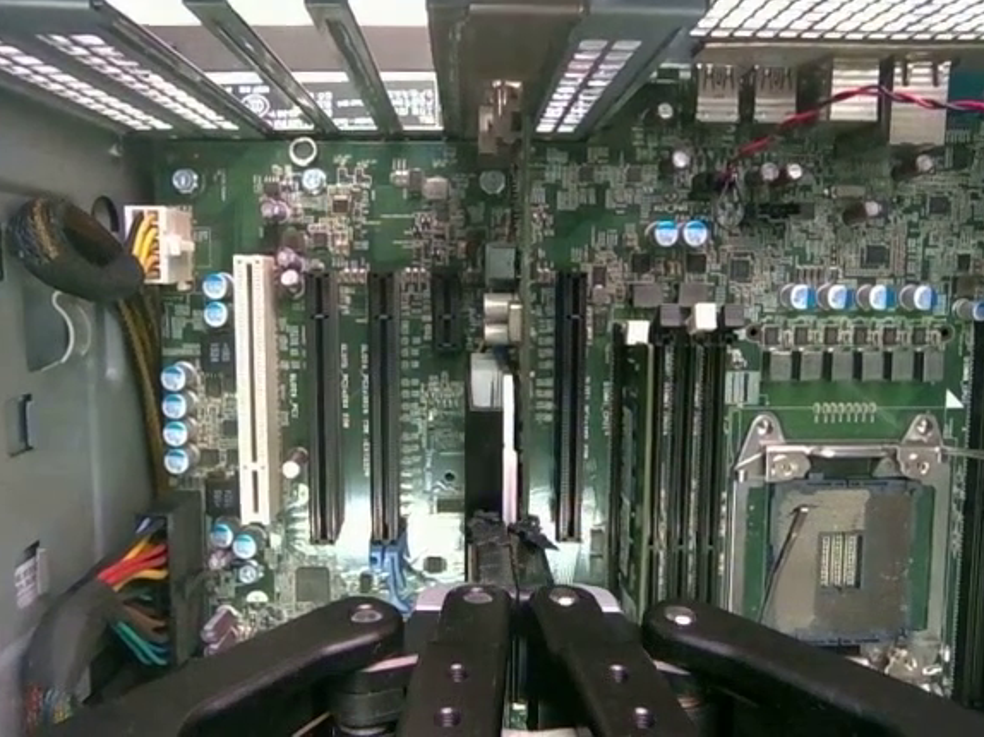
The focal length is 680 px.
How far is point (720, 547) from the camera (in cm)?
23.1
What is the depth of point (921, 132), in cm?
19.4
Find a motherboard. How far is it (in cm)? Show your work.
Position in the image: (736, 343)
Edges: (163, 334), (969, 397)
Size in pixels = √((969 - 163)² + (397 - 334)²) = 808 px
Actual size ≈ 27.5 cm
Depth = focal length · actual size / size in pixels = 680 · 27.5 / 808 = 23.1 cm
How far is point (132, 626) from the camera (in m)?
0.19
